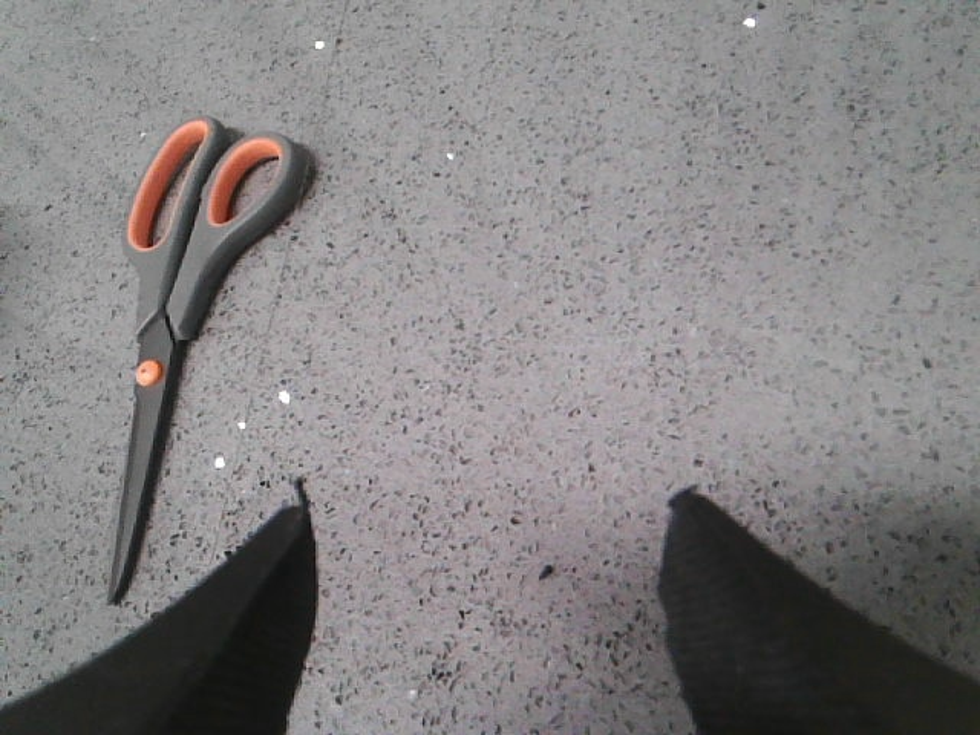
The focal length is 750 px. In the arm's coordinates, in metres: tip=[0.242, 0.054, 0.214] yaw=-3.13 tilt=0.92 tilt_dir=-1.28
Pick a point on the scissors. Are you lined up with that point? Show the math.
Scissors: at (181, 267)
Spot straight below the gripper: (630, 642)
Gap right in the picture ≈ -0.157 m
Gap up in the picture ≈ 0.150 m
Picture right, in the arm's axes = (cos(yaw), sin(yaw)) = (cos(-3.13), sin(-3.13)) = (-1.000, -0.012)
Picture up, in the arm's axes = (-sin(yaw), cos(yaw)) = (0.012, -1.000)
Move = gap right * picture right + gap up * picture up = -0.157 * (-1.000, -0.012) + 0.150 * (0.012, -1.000) = (0.159, -0.148) m
Target = tip + move = (0.242, 0.054) + (0.159, -0.148) = (0.401, -0.094) m
Distance to move = sqrt(0.159^2 + (-0.148)^2) = 0.217 m
Lined up (within 0.02 m)? 0.217 >= 0.02, so no
